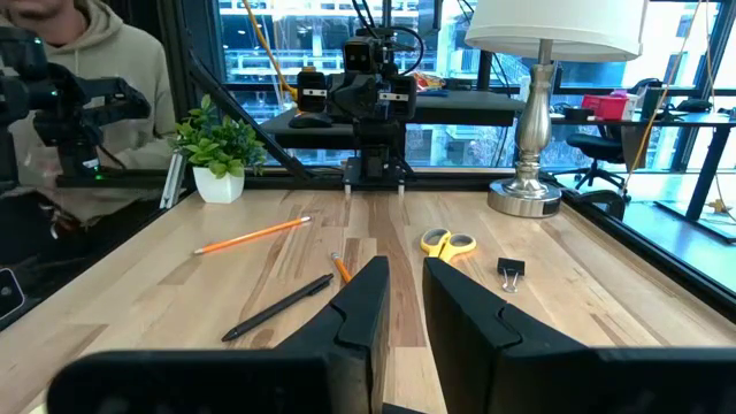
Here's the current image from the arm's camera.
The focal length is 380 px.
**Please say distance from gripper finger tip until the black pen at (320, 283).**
~337 millimeters

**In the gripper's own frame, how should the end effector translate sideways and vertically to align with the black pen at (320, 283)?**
left: 75 millimeters and down: 175 millimeters

